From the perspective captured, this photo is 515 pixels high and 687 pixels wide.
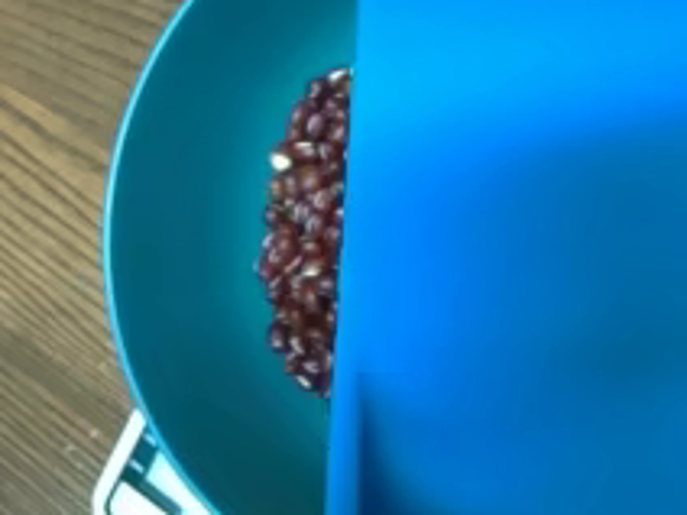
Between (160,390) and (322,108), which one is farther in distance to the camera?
(322,108)

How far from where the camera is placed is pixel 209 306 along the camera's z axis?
0.272m

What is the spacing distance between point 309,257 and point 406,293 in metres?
0.186

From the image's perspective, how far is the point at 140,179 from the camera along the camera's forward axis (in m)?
0.252

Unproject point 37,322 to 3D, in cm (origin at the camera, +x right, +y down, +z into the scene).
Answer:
(-10.6, 2.2, 36.5)

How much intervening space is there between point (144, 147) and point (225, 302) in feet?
0.162

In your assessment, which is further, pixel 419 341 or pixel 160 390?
pixel 160 390

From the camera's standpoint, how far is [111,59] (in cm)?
36.3

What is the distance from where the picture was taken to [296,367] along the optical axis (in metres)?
0.283

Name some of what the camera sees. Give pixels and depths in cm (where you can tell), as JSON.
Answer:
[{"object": "bowl", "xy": [186, 225], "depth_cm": 26.8}, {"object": "blue scoop", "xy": [575, 257]}]

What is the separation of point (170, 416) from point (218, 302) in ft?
0.137

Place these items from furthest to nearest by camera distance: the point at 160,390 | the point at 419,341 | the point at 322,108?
the point at 322,108, the point at 160,390, the point at 419,341

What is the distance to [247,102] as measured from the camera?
0.274 m

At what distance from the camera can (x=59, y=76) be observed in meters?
0.369

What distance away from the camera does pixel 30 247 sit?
1.207 ft

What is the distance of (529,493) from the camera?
0.328 feet

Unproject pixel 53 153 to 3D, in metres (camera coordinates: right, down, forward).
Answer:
(-0.101, -0.036, 0.368)

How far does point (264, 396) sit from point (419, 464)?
18.0 centimetres
